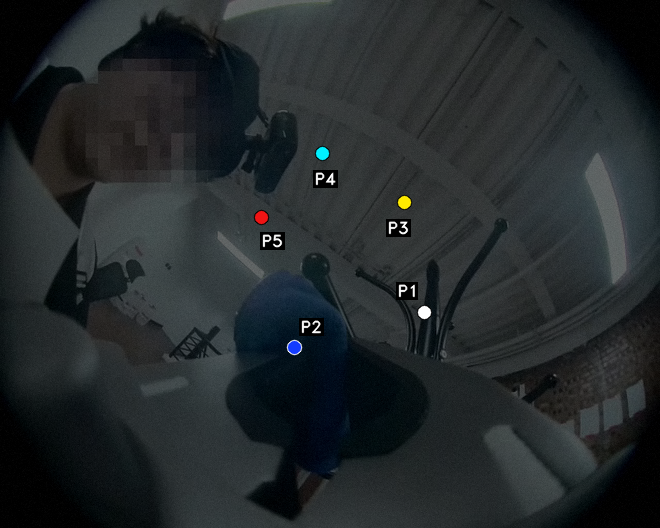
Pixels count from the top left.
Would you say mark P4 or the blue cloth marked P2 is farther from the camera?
mark P4
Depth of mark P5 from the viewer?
2117mm
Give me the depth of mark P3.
1370mm
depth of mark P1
233mm
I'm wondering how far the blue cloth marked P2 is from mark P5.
2382mm
